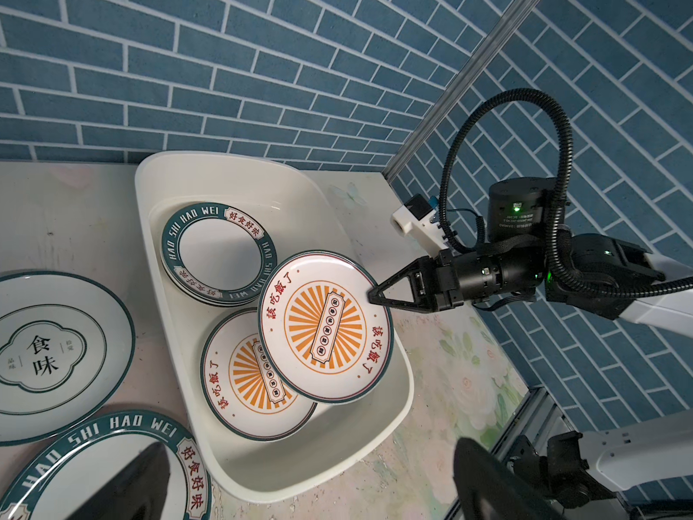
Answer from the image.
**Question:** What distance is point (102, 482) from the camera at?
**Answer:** approx. 252 mm

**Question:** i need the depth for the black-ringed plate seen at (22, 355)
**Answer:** approx. 269 mm

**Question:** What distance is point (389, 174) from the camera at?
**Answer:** approx. 1028 mm

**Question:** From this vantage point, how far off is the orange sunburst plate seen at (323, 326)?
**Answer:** approx. 352 mm

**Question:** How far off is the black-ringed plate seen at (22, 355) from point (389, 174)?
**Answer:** approx. 971 mm

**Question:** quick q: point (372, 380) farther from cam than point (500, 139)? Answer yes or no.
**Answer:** no

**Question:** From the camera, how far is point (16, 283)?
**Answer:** approx. 295 mm

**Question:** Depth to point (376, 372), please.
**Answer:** approx. 351 mm

